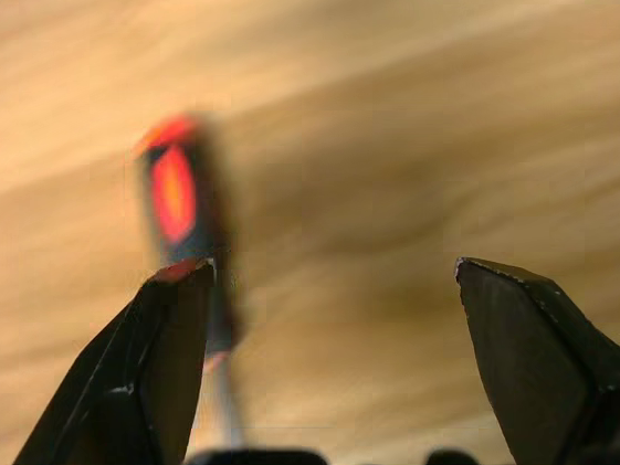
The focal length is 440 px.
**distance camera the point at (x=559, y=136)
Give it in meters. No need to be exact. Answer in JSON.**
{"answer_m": 0.16}

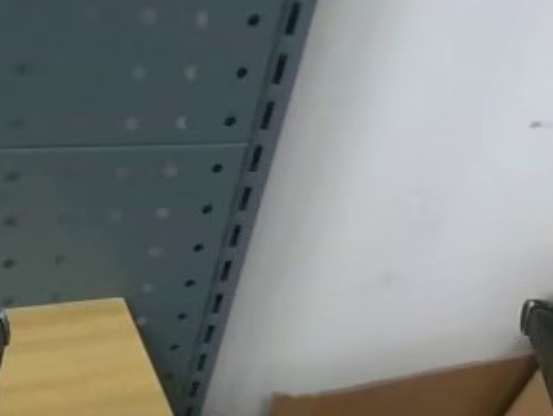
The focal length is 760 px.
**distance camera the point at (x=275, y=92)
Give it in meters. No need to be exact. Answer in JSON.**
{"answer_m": 0.38}

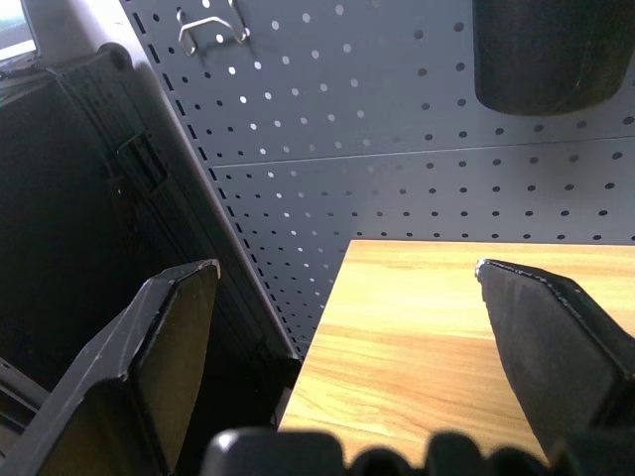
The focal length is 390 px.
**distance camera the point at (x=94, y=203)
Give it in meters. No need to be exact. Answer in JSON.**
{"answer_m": 0.45}

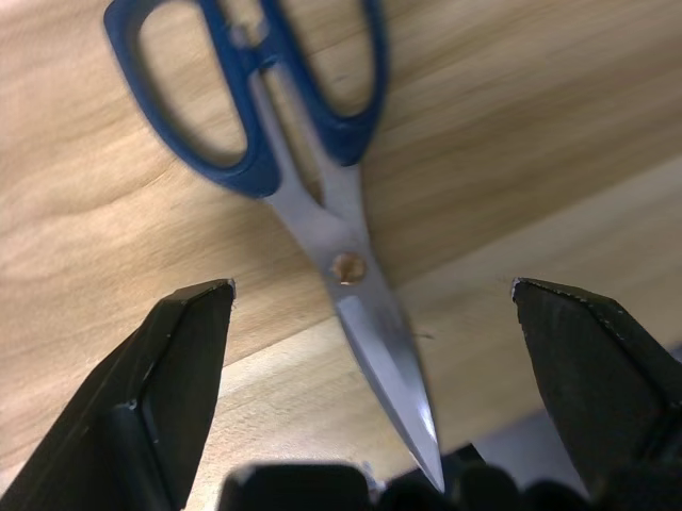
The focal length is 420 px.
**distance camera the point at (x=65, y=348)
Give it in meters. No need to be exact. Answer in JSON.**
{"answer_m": 0.14}

